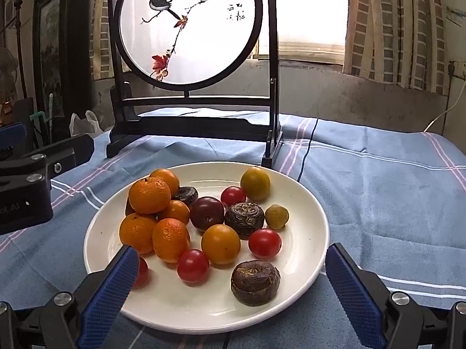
- An arm moving in from the image's left side grabs the first object it reaches horizontally. Which is it, the dark brown wrinkled fruit at (255,280) or the orange at (170,238)?
Options: the orange | the dark brown wrinkled fruit
- the orange
- Putting the orange at (170,238) and the dark brown wrinkled fruit at (255,280) in a lunchbox without changing their sideways order in the image, on which side does the orange at (170,238) end up: right or left?
Options: left | right
- left
